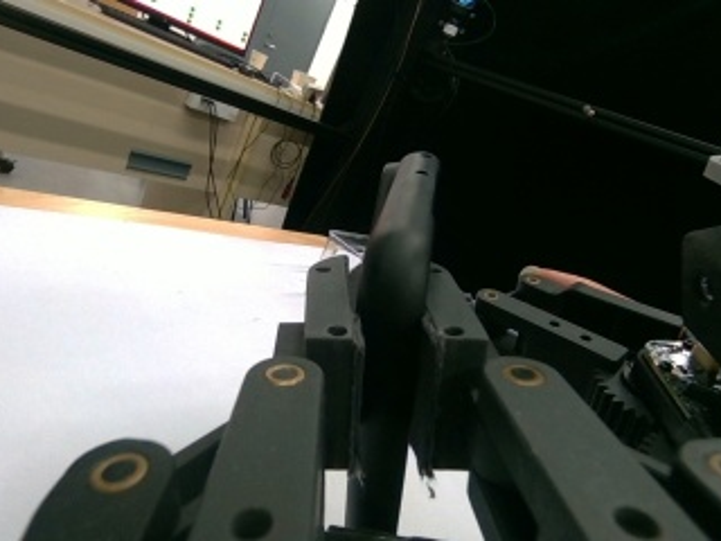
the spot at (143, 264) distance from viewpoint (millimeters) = 418
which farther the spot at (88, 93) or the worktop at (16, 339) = spot at (88, 93)
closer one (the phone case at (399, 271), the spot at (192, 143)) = phone case at (399, 271)
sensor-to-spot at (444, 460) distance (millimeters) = 86
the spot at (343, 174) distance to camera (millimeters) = 1616
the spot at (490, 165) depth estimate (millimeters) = 1435
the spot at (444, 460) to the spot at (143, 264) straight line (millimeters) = 393
